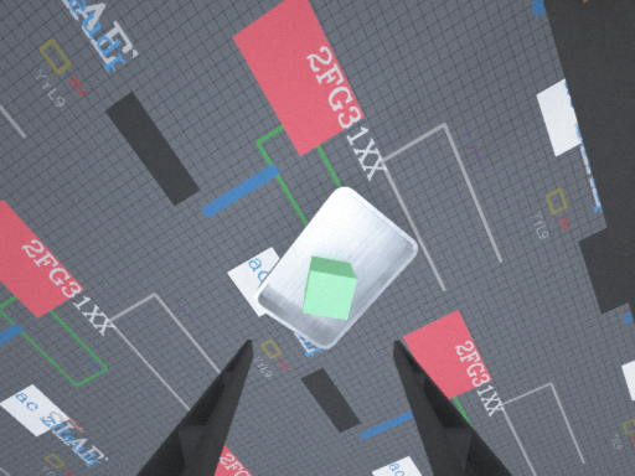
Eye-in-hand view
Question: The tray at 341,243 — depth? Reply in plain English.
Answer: From the lens, the tray at 341,243 is about 236 millimetres away.

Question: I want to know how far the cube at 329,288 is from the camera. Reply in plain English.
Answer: The camera is separated from the cube at 329,288 by 204 millimetres.

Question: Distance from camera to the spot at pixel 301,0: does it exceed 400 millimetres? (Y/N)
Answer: N

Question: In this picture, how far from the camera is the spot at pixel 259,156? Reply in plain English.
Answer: Seen from the camera, the spot at pixel 259,156 lies at a depth of 218 millimetres.

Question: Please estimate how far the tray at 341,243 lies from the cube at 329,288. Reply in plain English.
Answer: The straight-line distance between the tray at 341,243 and the cube at 329,288 is 51 millimetres.

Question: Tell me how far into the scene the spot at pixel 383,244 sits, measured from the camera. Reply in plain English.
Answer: The depth of the spot at pixel 383,244 is 237 millimetres.

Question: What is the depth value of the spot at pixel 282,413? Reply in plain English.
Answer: The picture puts the spot at pixel 282,413 at a depth of 291 millimetres.

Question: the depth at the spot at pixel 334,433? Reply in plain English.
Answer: The camera sees the spot at pixel 334,433 at a depth of 299 millimetres.

